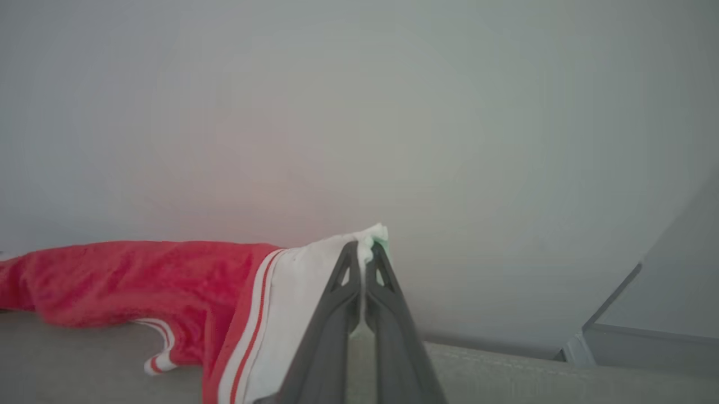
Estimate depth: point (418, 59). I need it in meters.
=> 0.189 m
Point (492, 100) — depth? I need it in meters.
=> 0.199 m
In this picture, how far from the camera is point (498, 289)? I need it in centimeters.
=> 31.2 cm
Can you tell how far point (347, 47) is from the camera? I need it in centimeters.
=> 18.9 cm
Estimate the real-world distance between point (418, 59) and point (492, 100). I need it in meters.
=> 0.061 m
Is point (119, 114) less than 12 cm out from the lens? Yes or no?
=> No
